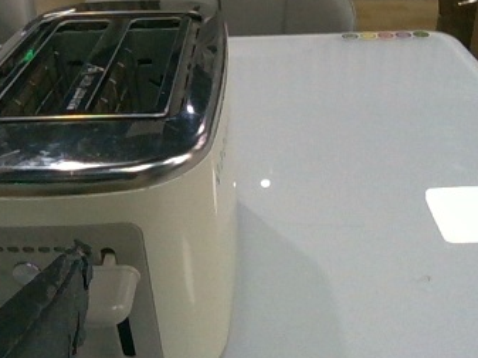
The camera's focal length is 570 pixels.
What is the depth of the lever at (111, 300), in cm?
26.2
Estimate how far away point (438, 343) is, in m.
0.39
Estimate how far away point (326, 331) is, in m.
0.40
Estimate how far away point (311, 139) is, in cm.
62.1
